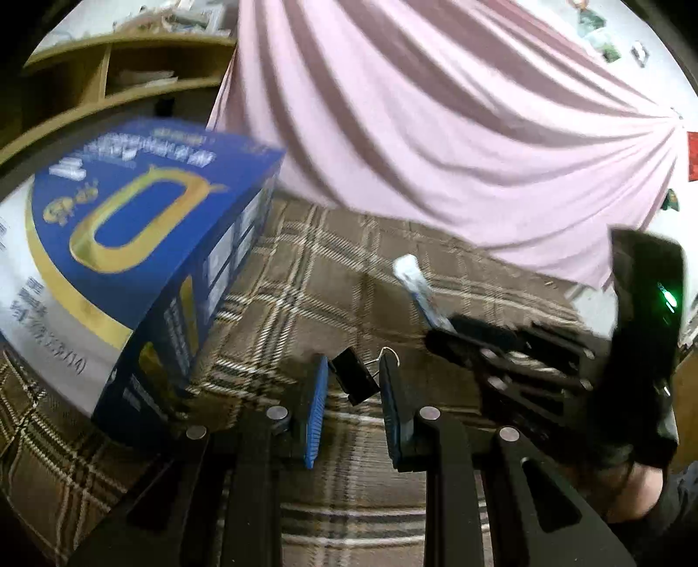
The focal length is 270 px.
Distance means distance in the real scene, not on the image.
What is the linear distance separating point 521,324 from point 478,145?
71.6 cm

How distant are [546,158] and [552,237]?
31.9 cm

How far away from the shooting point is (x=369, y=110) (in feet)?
2.04

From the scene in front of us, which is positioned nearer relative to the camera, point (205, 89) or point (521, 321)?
point (521, 321)

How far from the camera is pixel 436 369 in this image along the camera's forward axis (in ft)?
0.57

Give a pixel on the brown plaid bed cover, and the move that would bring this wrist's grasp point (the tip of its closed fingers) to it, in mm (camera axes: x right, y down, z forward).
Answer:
(306,271), offset (-33, -52, 67)

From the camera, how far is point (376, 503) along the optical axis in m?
0.10

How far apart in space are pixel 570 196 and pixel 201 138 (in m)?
1.12

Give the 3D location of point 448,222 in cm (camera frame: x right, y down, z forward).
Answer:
(32.8, -23.9, 83.8)

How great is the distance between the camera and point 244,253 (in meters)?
0.17

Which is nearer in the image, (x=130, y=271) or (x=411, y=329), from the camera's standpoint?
(x=130, y=271)

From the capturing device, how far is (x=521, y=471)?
0.152ft

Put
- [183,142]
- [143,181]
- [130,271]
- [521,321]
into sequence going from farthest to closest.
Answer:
[521,321], [183,142], [143,181], [130,271]

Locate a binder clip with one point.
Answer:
[356, 377]

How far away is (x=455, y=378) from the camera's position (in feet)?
0.56

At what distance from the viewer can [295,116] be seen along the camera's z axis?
2.027 feet

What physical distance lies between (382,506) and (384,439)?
0.119ft

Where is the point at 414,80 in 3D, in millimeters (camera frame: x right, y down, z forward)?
(185, -616, 574)

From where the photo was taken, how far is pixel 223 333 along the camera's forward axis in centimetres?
13.9
